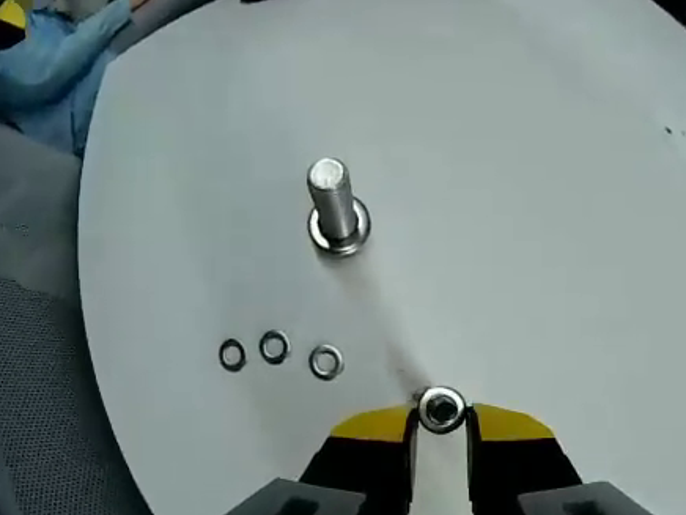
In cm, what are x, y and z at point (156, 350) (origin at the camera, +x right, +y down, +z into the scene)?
(-13.0, 5.9, 19.3)

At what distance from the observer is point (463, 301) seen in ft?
0.598

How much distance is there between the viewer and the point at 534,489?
53 mm

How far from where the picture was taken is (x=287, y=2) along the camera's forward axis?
0.330 meters

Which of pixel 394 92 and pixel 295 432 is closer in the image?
pixel 295 432

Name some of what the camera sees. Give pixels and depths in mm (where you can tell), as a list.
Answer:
- big white bench (579, 167): 206 mm
- threaded stud (332, 203): 154 mm
- washer (441, 408): 110 mm
- grey mesh chair (13, 403)
- blue sleeve (52, 57)

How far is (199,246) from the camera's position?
0.704 ft

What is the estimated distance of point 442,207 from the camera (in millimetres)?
205

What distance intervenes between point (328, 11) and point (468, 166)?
0.264 metres

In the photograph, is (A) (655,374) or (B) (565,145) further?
(B) (565,145)

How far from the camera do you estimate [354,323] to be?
0.185 m

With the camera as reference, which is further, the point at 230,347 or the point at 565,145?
the point at 565,145

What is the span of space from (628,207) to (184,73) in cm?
44.8

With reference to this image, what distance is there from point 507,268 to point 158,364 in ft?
0.774

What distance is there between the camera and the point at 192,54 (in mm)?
308

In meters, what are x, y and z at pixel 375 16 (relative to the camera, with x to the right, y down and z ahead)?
(0.016, -0.263, 0.296)

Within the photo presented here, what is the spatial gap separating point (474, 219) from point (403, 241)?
1.92 inches

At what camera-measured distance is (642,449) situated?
12.7 cm
